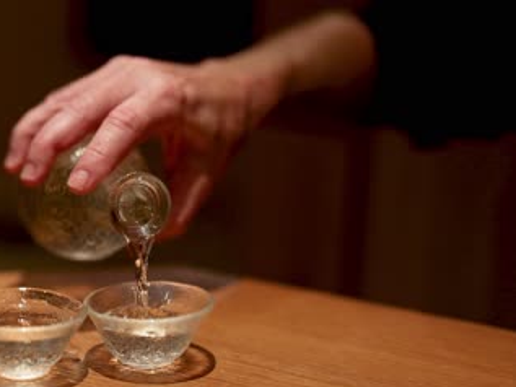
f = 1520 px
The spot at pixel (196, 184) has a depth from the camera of 99 cm.
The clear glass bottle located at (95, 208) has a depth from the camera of 91 cm.
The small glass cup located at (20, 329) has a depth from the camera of 78 cm.
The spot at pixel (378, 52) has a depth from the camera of 113 cm.
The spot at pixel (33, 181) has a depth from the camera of 91 cm.
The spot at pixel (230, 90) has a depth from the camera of 100 cm.
